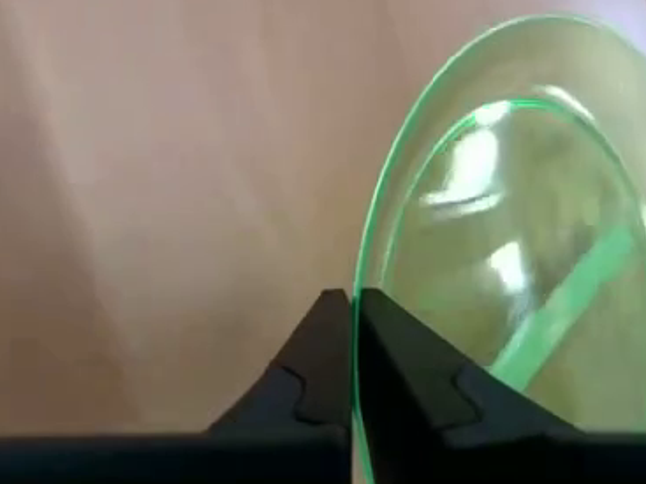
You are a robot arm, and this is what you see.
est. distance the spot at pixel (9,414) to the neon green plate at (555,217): 14.6 centimetres
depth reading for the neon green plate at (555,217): 17.0 centimetres
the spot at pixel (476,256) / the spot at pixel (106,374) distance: 9.5 centimetres
